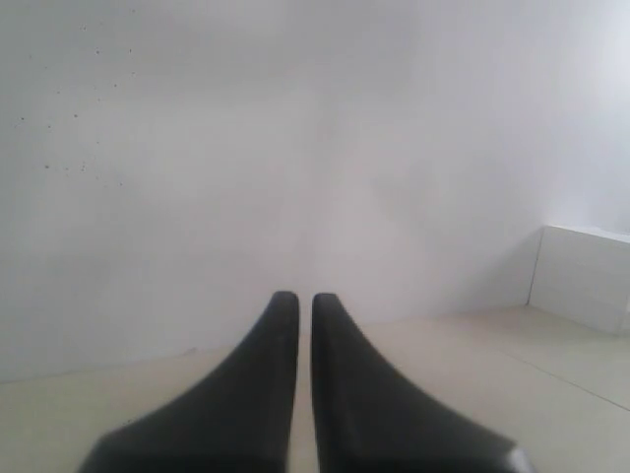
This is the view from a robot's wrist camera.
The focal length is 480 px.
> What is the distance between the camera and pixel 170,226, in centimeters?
around 58.6cm
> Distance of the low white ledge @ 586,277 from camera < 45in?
yes
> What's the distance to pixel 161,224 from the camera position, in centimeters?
around 57.9cm
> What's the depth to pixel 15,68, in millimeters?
around 457mm
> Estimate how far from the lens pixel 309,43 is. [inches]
around 24.2in
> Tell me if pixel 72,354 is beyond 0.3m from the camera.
yes
